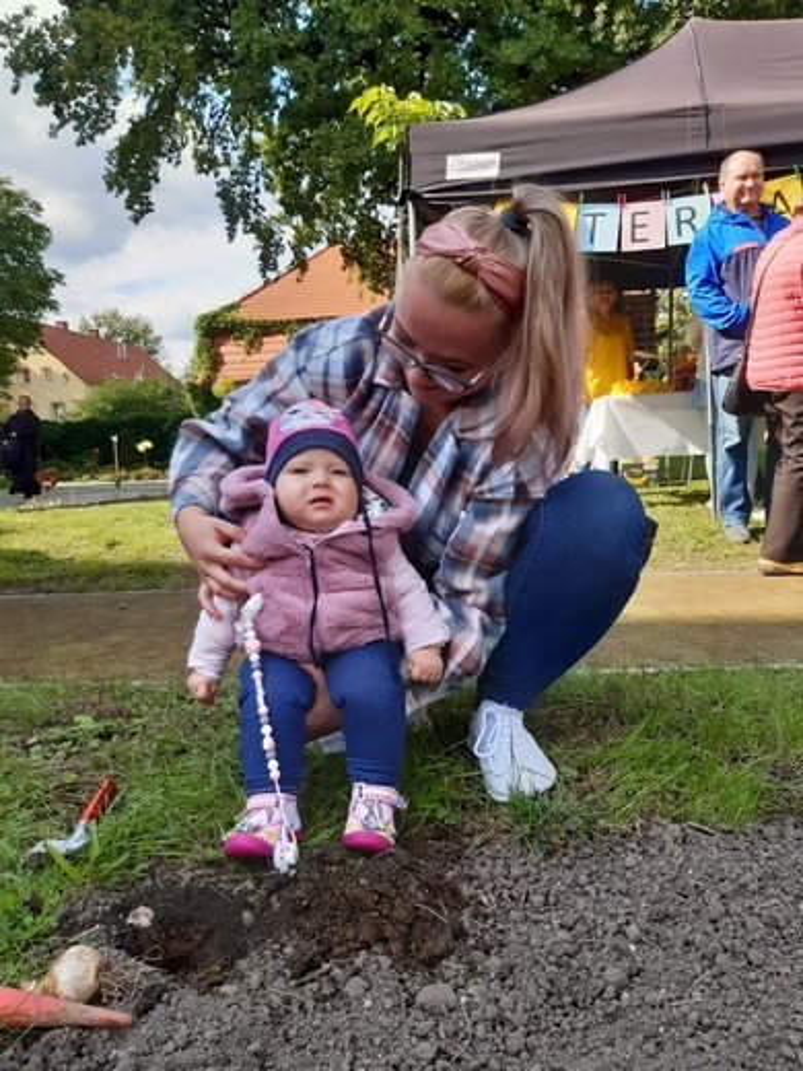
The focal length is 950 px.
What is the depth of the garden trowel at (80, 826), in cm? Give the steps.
Endpoints: (29, 856), (112, 778)
Real span ≈ 18.8 cm
Span in pixels = √((112 − 29)² + (856 − 778)²) = 114 px
Distance from the camera = focal length × real span / span in pixels = 950 × 18.8 / 114 = 156.7 cm
